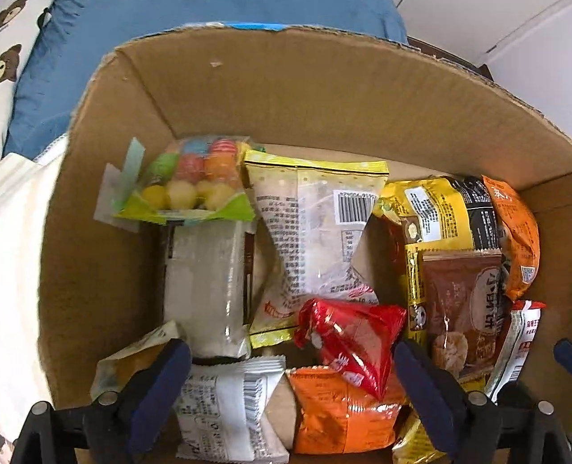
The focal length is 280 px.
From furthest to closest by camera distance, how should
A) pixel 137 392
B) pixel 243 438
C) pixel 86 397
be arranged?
pixel 243 438, pixel 86 397, pixel 137 392

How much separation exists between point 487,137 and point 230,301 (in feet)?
0.62

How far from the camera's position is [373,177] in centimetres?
16.5

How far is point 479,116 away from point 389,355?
0.15 metres

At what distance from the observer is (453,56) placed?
1.25m

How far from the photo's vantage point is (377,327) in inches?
5.30

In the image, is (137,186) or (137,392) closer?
(137,392)

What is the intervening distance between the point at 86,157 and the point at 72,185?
1.5 cm

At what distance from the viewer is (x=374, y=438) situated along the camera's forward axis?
0.14 m

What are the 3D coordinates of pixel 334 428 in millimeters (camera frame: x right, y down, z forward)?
(30, 118, 137)

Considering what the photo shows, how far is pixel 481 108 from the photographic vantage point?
0.379 ft

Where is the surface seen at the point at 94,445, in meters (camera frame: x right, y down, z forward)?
(-0.050, 0.054, 0.042)

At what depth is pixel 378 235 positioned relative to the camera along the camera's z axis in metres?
0.17

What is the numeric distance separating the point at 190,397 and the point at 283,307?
77 millimetres

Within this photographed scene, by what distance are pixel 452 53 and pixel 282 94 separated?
184.1 centimetres

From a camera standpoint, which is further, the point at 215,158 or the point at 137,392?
the point at 215,158

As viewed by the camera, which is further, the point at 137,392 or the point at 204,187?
the point at 204,187

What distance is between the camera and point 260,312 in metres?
0.16

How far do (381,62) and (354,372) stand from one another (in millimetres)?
152

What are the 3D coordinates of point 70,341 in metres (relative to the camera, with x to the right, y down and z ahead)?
(-0.099, 0.047, 0.091)

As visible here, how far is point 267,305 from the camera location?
15.6 centimetres

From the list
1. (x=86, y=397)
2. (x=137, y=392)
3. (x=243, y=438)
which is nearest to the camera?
(x=137, y=392)

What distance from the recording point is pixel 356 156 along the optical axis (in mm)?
193
